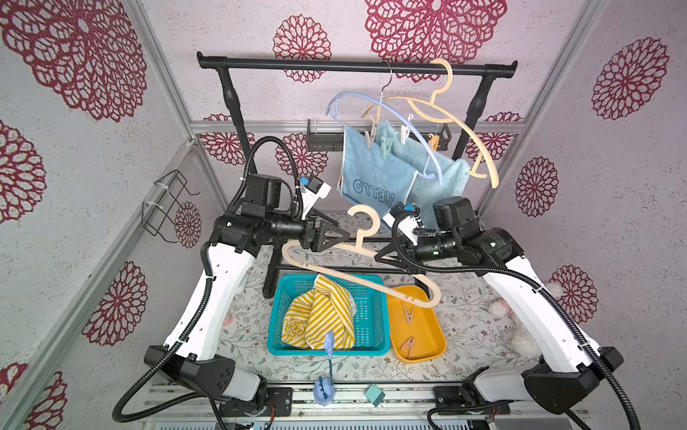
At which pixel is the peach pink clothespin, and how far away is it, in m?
(409, 316), 0.903 m
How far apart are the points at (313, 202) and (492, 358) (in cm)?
74.9
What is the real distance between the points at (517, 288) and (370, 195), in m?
0.492
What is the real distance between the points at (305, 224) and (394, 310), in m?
0.549
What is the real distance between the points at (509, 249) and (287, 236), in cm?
41.4
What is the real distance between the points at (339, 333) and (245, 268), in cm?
50.5
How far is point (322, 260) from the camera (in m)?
1.072
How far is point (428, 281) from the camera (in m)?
0.605
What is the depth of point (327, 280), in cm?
84.4
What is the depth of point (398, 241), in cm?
58.1
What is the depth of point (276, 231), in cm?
53.9
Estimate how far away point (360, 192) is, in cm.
85.9
